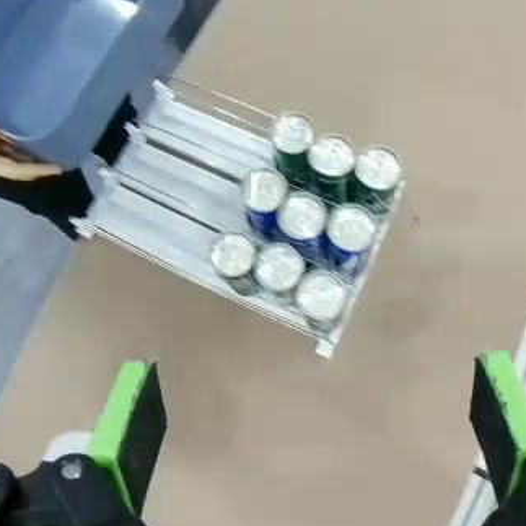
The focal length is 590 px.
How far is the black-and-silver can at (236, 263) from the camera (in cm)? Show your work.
Actual span: about 4.7 cm
Endpoints: (212, 265), (255, 263)
Span in the image = sqrt((255 - 212)^2 + (265 - 263)^2) = 43 px
Distance = focal length * actual span / span in the image = 590 * 4.7 / 43 = 64.5 cm
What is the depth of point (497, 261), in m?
0.74
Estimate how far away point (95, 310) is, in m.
0.73
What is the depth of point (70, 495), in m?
0.08
